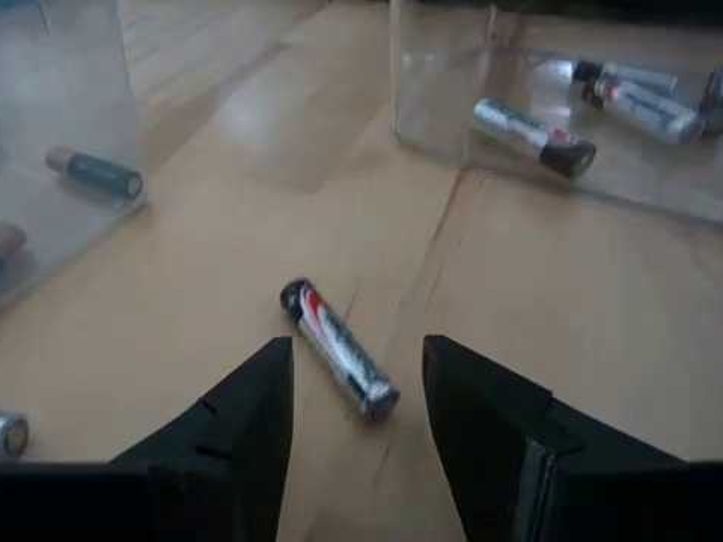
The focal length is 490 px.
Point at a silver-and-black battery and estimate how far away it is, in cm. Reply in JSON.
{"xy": [663, 80], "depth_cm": 24.1}
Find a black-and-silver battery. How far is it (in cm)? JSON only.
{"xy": [366, 383], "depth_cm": 11.5}
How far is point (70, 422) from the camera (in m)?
0.117
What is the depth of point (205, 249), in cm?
16.4
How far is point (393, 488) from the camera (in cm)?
10.3
